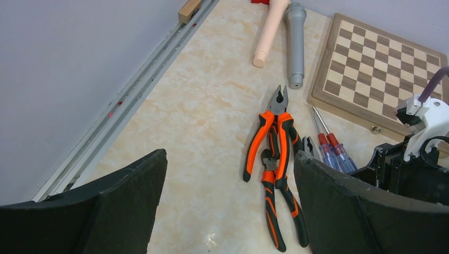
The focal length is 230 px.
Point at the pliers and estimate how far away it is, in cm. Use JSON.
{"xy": [276, 116], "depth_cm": 41.0}
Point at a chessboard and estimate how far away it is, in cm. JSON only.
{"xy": [378, 68], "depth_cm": 50.4}
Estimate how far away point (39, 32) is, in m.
0.28
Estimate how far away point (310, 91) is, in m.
0.47
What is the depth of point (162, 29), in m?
0.53
